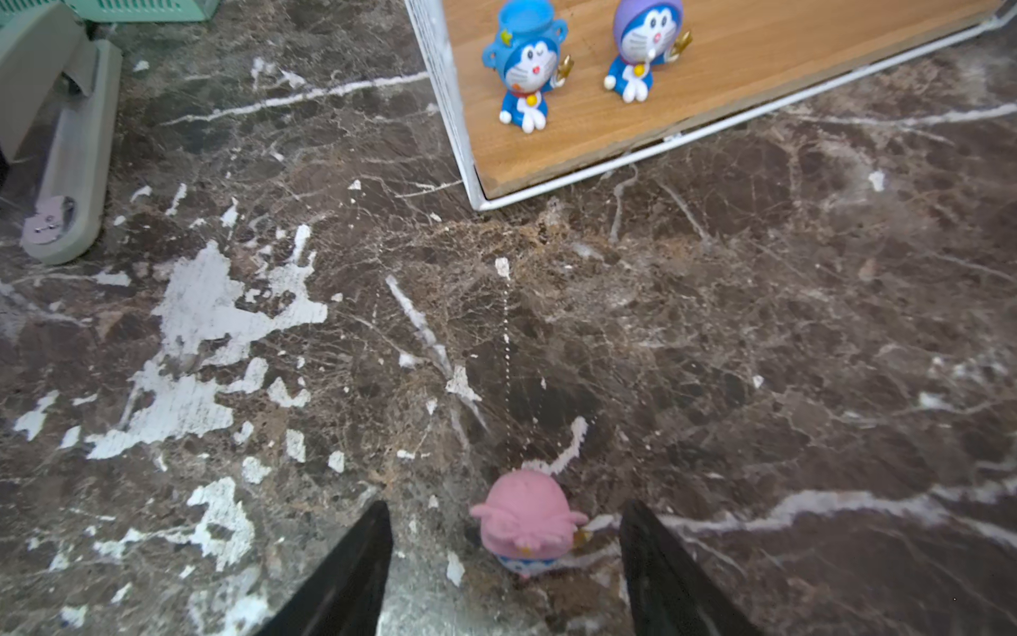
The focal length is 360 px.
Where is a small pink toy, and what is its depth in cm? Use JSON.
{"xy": [531, 524], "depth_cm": 10.7}
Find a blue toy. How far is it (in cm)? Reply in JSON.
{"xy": [524, 54], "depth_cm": 14.8}
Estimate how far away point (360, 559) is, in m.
0.074
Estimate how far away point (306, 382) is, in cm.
16.6
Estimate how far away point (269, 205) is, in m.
0.197
